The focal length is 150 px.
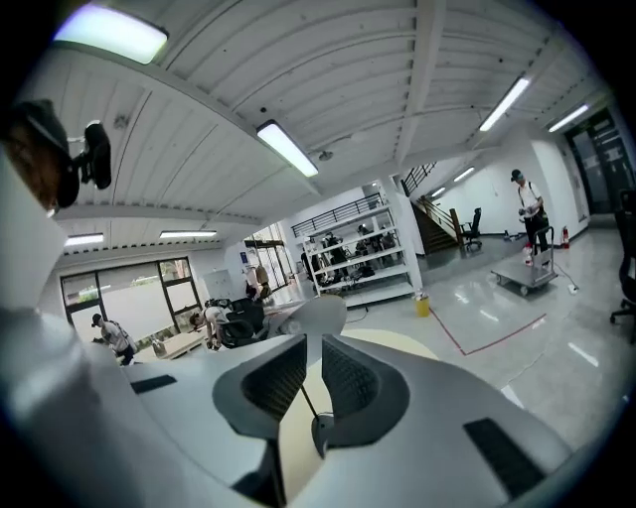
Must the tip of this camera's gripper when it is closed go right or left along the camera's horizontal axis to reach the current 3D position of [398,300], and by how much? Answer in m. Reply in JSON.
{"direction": "right", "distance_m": 1.613}

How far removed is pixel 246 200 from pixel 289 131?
1.781 meters

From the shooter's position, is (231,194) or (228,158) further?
(231,194)

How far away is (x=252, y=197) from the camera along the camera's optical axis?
282.7 cm

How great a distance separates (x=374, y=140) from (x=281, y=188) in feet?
6.370

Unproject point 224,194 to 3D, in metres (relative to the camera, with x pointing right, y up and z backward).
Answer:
(-1.644, 1.120, -2.309)

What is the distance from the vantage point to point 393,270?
9.543 ft

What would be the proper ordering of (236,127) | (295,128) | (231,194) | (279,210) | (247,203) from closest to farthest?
(236,127) < (295,128) < (231,194) < (247,203) < (279,210)

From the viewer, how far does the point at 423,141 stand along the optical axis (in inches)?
86.03

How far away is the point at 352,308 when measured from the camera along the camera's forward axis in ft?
9.961

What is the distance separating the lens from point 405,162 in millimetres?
2708

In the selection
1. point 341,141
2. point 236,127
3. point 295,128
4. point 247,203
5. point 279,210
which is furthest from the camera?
point 279,210

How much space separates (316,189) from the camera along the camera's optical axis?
309.3 cm

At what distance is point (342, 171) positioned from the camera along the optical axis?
2897 millimetres

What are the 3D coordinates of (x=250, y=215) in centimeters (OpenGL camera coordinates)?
(-170.2, 109.1, -363.0)

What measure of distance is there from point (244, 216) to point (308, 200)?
1.666m

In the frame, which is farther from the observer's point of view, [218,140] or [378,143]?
[378,143]

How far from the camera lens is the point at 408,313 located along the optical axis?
217.2cm

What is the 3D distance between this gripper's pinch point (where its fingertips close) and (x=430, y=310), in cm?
271.2

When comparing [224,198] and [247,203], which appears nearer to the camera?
[224,198]

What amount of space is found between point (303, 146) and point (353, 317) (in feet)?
9.833

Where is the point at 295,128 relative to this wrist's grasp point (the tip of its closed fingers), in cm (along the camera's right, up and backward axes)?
(-25.2, 165.1, -139.7)

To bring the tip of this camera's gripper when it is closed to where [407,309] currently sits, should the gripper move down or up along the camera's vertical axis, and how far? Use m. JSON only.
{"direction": "down", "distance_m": 0.835}

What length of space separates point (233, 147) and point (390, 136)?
2453 millimetres

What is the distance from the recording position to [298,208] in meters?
3.683

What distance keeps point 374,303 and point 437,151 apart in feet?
12.188

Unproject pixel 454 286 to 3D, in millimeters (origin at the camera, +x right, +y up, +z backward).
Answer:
(2608, -538, -2226)
